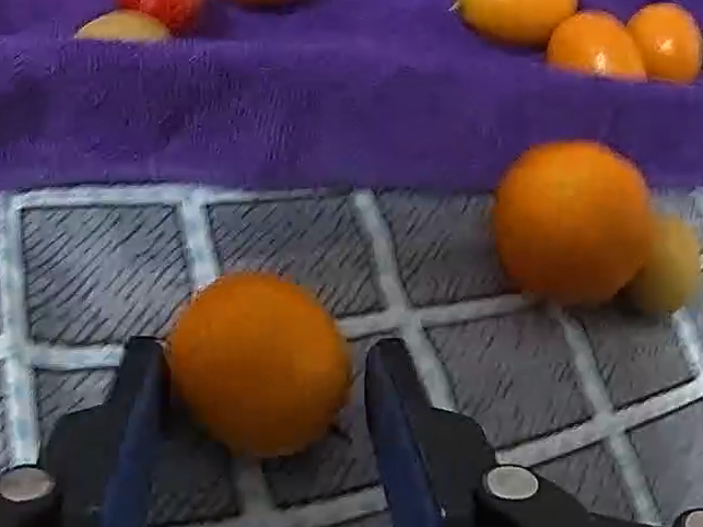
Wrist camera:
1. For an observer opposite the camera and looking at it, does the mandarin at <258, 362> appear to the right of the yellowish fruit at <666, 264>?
Yes
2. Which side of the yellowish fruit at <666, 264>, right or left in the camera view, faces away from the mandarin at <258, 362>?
Right
